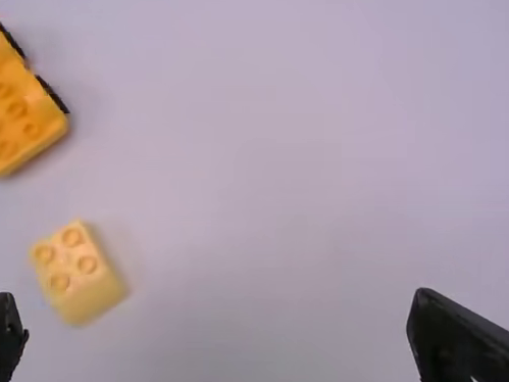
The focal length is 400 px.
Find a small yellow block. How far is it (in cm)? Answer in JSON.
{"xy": [83, 287], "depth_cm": 20.2}
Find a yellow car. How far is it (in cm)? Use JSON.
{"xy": [5, 115], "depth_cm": 22.3}
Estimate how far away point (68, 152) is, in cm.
24.1
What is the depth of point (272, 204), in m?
0.23
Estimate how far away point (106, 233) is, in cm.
22.9
